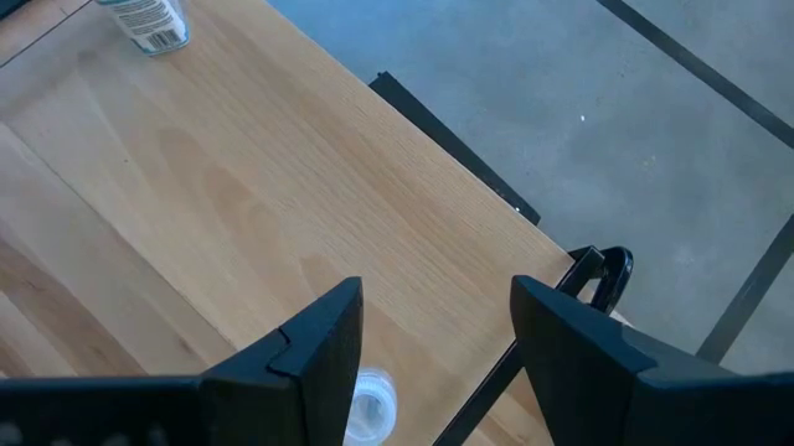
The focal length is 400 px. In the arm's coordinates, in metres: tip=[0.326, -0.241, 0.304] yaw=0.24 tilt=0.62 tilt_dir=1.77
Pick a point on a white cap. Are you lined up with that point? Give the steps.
White cap: at (374, 406)
Spot straight below the gripper: (414, 315)
Error right in the image ≈ -0.024 m
Error up in the image ≈ -0.048 m
Image right, in the arm's axes = (cos(yaw), sin(yaw)) = (cos(0.24), sin(0.24)) = (0.971, 0.238)
Image up, in the arm's axes = (-sin(yaw), cos(yaw)) = (-0.238, 0.971)
Move = error right * image right + error up * image up = -0.024 * (0.971, 0.238) + (-0.048) * (-0.238, 0.971) = (-0.012, -0.052) m
Target = tip + move = (0.326, -0.241) + (-0.012, -0.052) = (0.314, -0.293) m
Distance to move = sqrt((-0.012)^2 + (-0.052)^2) = 0.053 m
Lined up (within 0.02 m)? 0.053 >= 0.02, so no
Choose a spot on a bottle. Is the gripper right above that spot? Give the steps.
Bottle: at (150, 19)
Spot straight below the gripper: (414, 315)
Error right in the image ≈ -0.182 m
Error up in the image ≈ 0.195 m
Image right, in the arm's axes = (cos(yaw), sin(yaw)) = (cos(0.24), sin(0.24)) = (0.971, 0.238)
Image up, in the arm's axes = (-sin(yaw), cos(yaw)) = (-0.238, 0.971)
Move = error right * image right + error up * image up = -0.182 * (0.971, 0.238) + 0.195 * (-0.238, 0.971) = (-0.223, 0.146) m
Target = tip + move = (0.326, -0.241) + (-0.223, 0.146) = (0.103, -0.095) m
Distance to move = sqrt((-0.223)^2 + 0.146^2) = 0.267 m
Lined up (within 0.02 m)? 0.267 >= 0.02, so no
